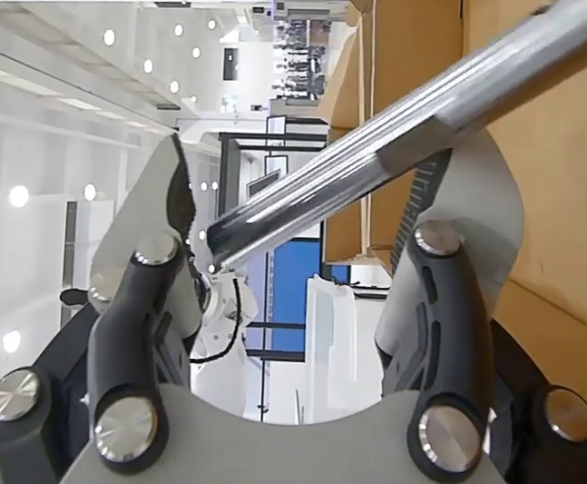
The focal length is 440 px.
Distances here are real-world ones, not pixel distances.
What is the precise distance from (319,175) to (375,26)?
0.232 metres

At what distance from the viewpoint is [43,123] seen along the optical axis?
14.954 ft

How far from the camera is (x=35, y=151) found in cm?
458.7

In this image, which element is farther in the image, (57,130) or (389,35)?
(57,130)

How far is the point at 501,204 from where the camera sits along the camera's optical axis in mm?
93

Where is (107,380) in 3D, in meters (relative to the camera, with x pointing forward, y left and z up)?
(0.073, 0.028, -0.021)

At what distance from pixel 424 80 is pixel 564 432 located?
25.8 cm

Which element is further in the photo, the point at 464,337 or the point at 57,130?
the point at 57,130

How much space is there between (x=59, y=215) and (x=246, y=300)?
5.056m

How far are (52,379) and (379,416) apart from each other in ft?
0.180

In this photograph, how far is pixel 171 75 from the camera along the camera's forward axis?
19.052ft

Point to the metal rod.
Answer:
(563, 34)

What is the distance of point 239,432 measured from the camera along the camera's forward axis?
69 millimetres

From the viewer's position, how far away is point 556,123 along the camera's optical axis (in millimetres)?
191

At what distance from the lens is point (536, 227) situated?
0.215 m

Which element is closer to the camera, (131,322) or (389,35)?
(131,322)

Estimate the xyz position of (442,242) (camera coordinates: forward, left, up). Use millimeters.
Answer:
(87, -28, -1)

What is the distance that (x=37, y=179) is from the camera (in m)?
4.654
